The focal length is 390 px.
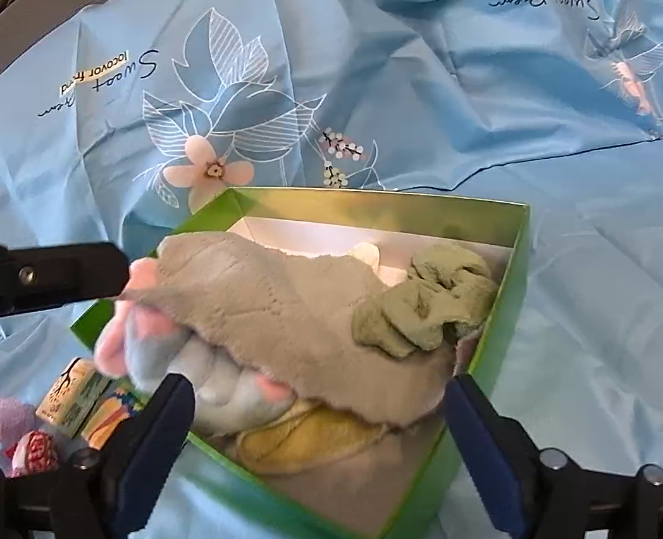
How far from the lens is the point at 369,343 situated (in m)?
0.20

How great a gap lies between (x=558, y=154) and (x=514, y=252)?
1.031 ft

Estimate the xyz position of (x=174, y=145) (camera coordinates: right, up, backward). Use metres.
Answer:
(-0.153, 0.122, -0.345)

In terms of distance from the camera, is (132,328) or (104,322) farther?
(104,322)

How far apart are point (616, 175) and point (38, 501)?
1.628 ft

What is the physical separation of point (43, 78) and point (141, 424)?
0.48 metres

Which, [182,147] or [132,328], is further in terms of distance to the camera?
[182,147]

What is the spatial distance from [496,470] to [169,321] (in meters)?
0.15

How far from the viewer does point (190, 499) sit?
19.1cm

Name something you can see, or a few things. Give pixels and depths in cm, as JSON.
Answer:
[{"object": "blue sheet", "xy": [607, 275], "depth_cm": 24.5}, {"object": "box", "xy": [508, 294], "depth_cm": 17.8}, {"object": "grey cloth", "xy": [297, 313], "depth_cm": 19.0}, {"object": "green sock", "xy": [426, 303], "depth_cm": 20.0}]

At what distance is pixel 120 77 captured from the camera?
0.33 meters

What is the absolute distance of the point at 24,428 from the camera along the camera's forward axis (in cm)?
24.1

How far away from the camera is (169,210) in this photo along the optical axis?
0.37 metres

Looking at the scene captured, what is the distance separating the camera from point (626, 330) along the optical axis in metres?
0.21

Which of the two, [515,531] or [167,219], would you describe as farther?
[167,219]

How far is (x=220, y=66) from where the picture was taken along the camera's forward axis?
13.06 inches

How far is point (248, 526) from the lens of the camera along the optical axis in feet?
0.56

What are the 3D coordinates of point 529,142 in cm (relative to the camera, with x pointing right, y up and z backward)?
(23.5, 15.1, -40.0)
